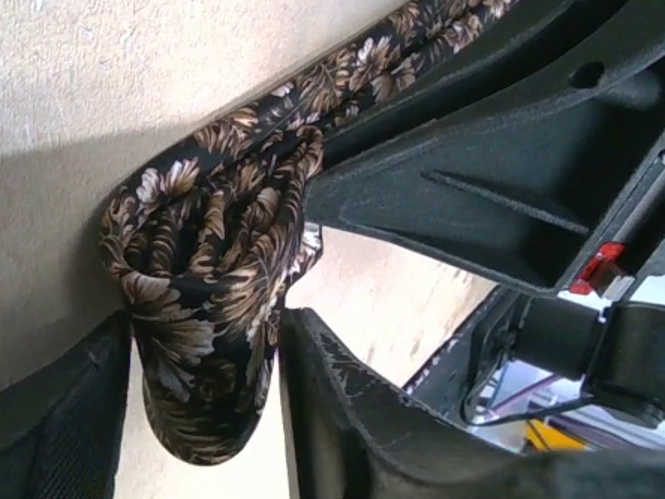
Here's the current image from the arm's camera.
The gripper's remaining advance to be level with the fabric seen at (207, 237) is 0.4 in.
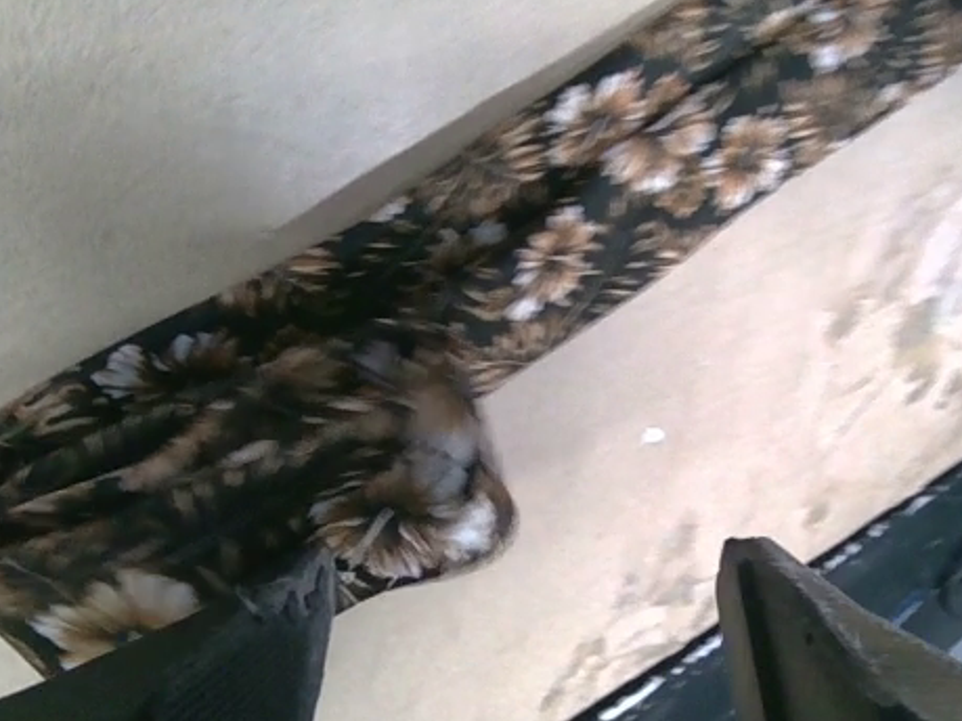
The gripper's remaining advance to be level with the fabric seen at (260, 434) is 0.4 in.
